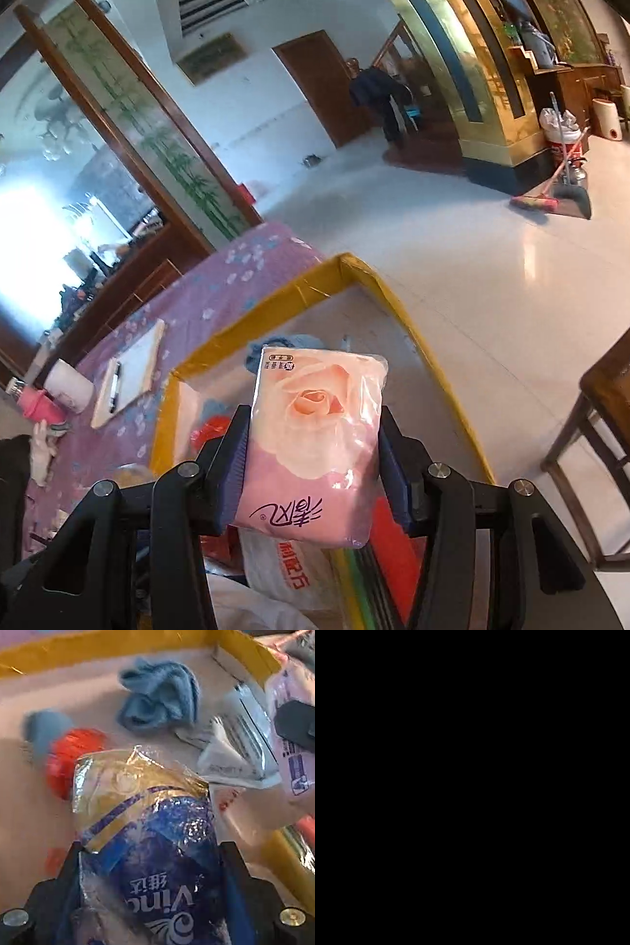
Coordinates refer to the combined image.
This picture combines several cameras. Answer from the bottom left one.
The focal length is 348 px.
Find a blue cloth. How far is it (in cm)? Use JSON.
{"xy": [161, 702], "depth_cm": 23.1}
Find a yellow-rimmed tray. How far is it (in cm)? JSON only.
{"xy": [99, 640], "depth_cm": 26.2}
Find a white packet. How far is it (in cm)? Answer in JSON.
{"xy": [234, 741], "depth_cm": 22.7}
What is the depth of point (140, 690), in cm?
22.9
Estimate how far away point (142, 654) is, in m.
0.285
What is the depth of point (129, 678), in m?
0.233
